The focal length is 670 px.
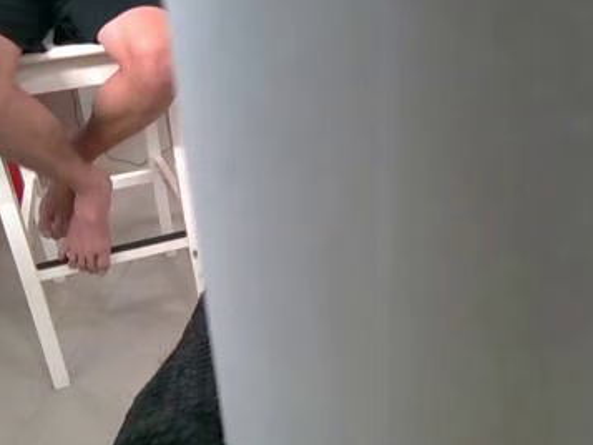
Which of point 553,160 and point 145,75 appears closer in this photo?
point 553,160

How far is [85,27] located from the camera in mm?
1060

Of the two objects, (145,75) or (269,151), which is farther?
(145,75)

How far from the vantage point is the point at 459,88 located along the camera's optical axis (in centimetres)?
6.8

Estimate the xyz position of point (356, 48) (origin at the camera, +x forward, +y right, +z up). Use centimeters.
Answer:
(7.0, 0.6, 1.8)

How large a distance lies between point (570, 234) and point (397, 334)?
2.3 centimetres

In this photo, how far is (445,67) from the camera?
6.8 centimetres

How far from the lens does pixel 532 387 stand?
0.235ft

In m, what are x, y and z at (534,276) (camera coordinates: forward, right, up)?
(0.074, 0.027, -0.006)

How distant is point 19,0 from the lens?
3.428ft

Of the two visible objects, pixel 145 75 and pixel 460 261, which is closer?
pixel 460 261

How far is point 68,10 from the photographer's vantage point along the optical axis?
107.1 centimetres

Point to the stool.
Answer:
(62, 70)

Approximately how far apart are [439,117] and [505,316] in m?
0.025

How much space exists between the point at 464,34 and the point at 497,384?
0.135 feet

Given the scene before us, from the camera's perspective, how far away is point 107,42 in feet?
3.415

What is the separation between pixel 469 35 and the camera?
66 millimetres

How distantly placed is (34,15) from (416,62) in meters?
1.116
